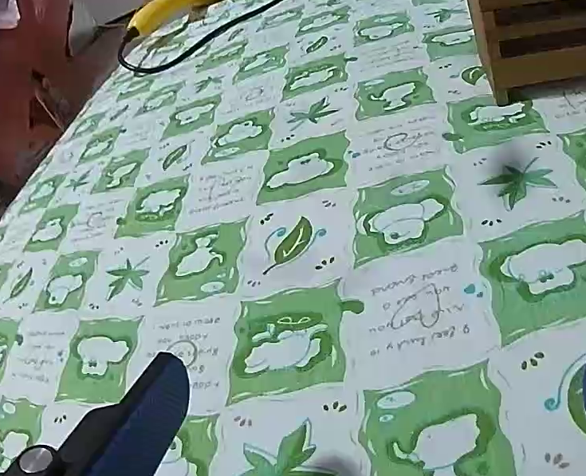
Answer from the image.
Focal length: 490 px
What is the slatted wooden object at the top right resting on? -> a patterned tablecloth
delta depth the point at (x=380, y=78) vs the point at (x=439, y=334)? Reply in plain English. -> How much farther the point at (x=380, y=78) is than the point at (x=439, y=334) from the camera: 0.124 metres.
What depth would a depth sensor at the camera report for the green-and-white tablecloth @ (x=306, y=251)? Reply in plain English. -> In this image, the depth of the green-and-white tablecloth @ (x=306, y=251) is roughly 0.201 metres.
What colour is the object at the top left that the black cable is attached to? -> yellow
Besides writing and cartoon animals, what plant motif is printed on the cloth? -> green leaves
